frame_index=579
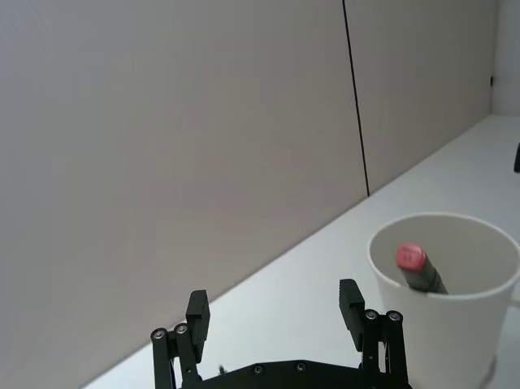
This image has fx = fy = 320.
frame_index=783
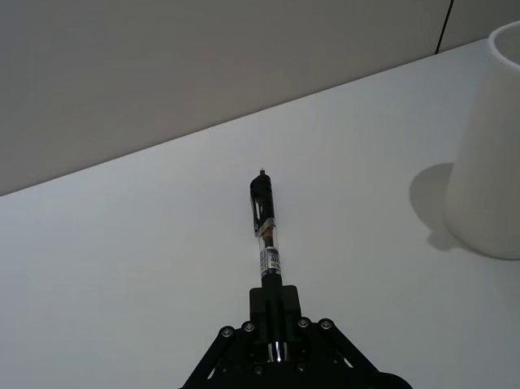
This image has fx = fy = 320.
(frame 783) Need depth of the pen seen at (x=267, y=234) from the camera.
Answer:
About 19.5 centimeters.
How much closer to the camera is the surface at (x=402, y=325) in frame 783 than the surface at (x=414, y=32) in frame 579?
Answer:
30.0 centimeters.
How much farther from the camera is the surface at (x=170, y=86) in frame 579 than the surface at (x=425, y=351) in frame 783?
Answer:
13.3 centimeters.
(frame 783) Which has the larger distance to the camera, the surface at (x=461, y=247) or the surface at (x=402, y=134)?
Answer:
The surface at (x=402, y=134).
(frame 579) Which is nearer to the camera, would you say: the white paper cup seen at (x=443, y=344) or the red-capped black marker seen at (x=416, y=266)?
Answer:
The red-capped black marker.
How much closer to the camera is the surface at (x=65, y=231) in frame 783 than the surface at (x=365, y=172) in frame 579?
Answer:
25.5 centimeters.
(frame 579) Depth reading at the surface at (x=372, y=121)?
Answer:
About 46.6 centimeters.
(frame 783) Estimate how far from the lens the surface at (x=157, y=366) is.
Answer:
About 16.9 centimeters.
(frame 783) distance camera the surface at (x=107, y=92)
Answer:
About 24.7 centimeters.
